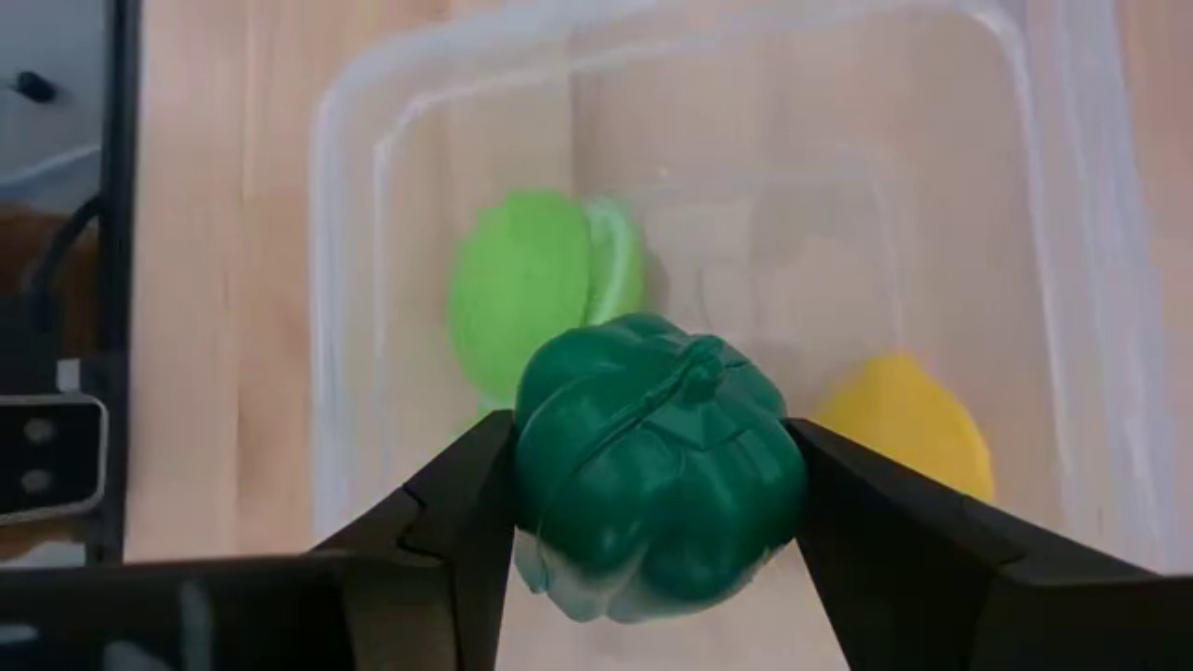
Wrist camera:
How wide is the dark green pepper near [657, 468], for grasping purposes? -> It measures about 4.4 centimeters.
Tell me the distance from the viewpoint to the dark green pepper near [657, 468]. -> 8.1 centimeters from the camera.
